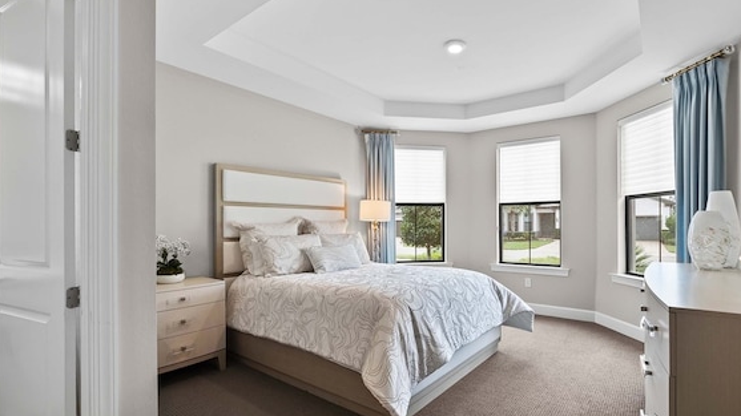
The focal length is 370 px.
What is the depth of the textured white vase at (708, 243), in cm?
223.4
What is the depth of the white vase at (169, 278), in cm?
288.6
